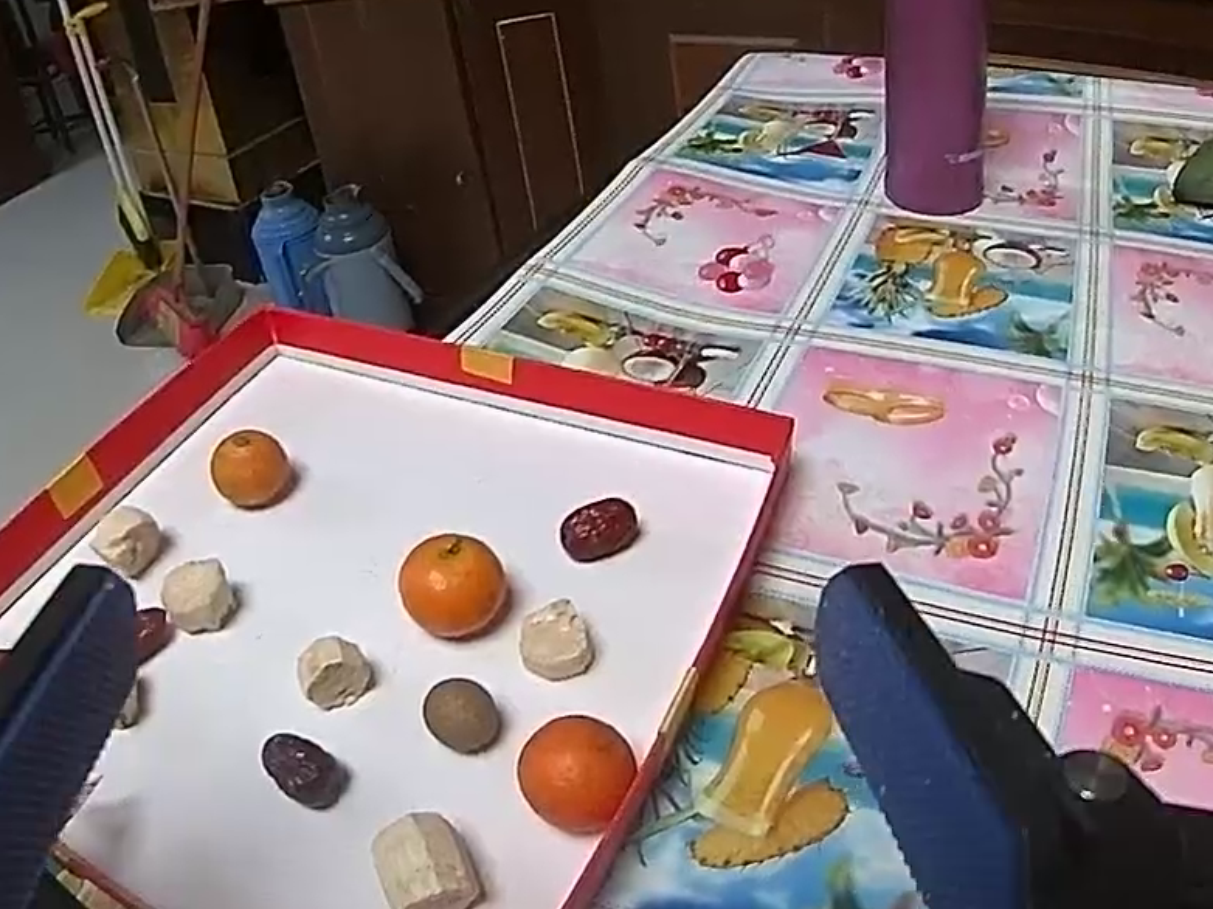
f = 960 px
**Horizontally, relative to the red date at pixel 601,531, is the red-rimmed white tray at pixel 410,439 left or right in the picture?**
left

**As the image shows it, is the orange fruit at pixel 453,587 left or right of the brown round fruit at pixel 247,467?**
right

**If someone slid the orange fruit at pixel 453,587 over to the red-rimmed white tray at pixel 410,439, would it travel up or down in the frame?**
up

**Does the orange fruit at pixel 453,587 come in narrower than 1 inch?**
no

